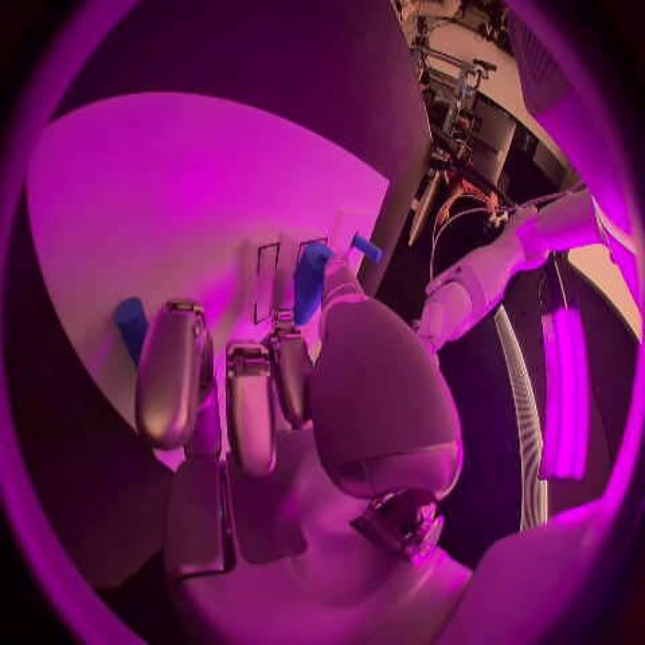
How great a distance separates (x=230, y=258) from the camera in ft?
0.34

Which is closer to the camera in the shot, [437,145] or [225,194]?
[225,194]

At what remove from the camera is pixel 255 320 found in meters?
0.14

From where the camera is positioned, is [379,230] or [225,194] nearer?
[225,194]

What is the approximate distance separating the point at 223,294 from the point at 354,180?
0.17 m

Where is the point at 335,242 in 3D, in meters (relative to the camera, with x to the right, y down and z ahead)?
(0.022, -0.077, 0.208)

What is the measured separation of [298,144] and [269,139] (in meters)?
0.03

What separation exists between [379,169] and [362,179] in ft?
0.18

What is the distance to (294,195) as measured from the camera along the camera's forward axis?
12.4cm

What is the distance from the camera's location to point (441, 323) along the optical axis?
284 millimetres

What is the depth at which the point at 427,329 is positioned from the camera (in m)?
0.29

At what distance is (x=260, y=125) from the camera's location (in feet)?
0.24

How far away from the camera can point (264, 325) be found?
0.17 m

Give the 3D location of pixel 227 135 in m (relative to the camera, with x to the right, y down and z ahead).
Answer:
(-0.045, -0.075, 0.065)

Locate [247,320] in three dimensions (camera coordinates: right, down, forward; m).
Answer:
(-0.060, -0.001, 0.147)

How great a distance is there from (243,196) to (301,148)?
0.05m

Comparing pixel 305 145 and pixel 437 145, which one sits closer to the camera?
pixel 305 145

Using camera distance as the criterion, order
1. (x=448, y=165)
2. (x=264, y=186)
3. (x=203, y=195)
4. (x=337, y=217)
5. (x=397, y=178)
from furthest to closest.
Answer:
1. (x=448, y=165)
2. (x=397, y=178)
3. (x=337, y=217)
4. (x=264, y=186)
5. (x=203, y=195)

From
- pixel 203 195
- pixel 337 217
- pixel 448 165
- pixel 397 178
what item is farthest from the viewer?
pixel 448 165

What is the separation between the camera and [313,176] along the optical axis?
12.8cm

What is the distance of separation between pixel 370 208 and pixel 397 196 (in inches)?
6.66

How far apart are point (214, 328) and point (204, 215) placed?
6.6 centimetres

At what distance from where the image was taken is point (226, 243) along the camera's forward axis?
0.10m
